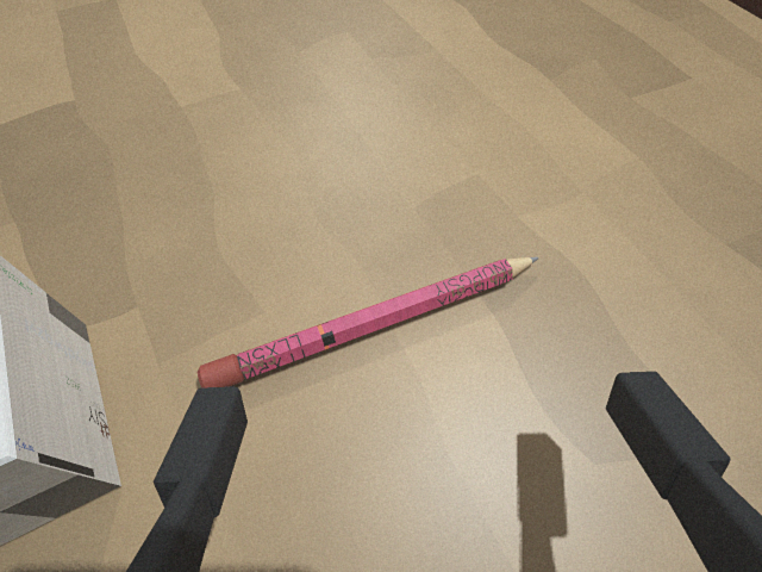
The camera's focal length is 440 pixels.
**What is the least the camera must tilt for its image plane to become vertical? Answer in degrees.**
59

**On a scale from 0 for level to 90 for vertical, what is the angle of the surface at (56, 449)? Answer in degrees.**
90

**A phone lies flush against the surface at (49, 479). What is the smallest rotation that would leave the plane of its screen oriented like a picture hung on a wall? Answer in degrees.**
0

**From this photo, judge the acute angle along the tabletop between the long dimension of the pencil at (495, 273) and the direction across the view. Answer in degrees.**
23

